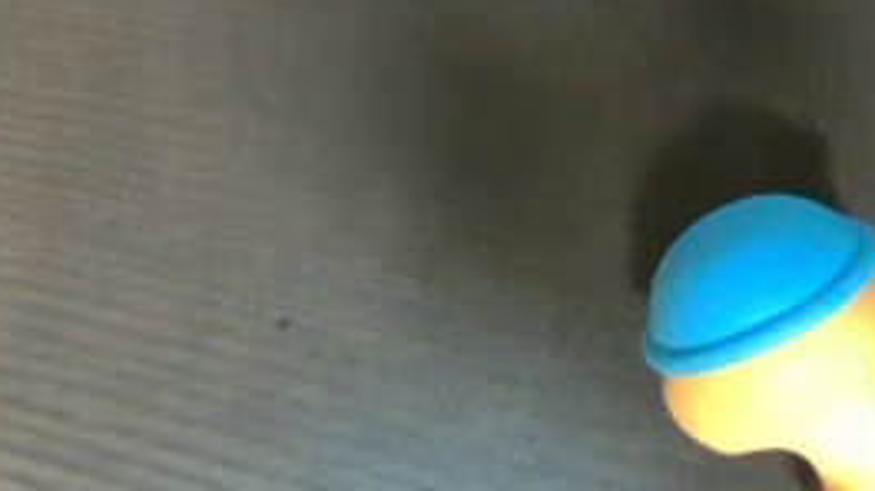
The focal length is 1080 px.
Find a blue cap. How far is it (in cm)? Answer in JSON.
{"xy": [770, 267], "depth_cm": 21.3}
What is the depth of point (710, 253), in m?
0.221
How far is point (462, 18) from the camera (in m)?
0.281
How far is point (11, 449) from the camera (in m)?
0.280
